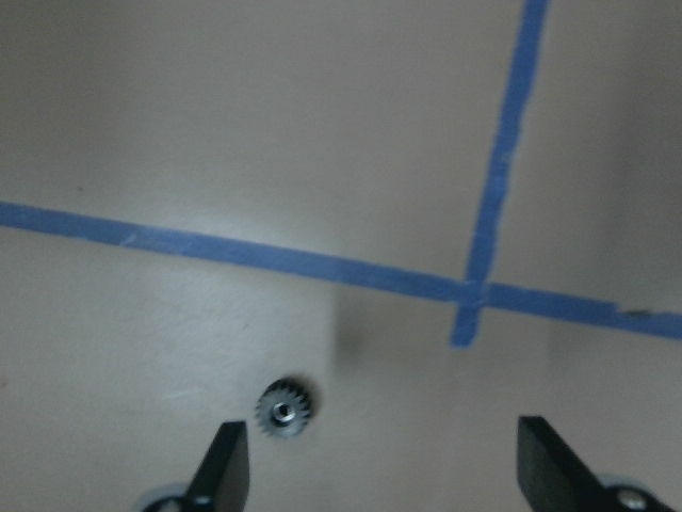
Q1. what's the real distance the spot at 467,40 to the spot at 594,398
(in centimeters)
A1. Around 14.6 cm.

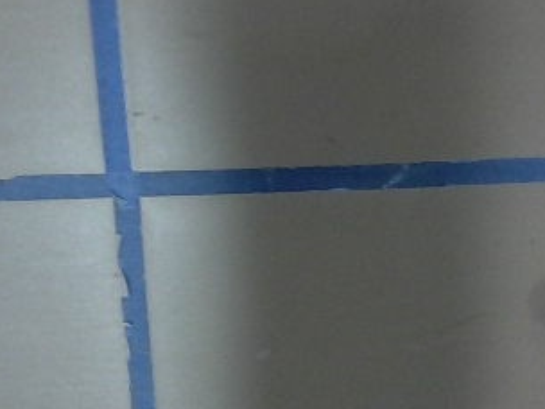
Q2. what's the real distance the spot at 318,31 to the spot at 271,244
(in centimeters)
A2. Around 8.4 cm.

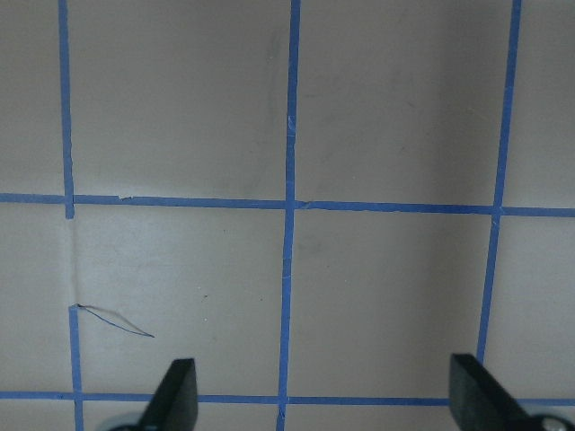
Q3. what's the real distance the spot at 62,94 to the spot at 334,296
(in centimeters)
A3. Around 37.5 cm.

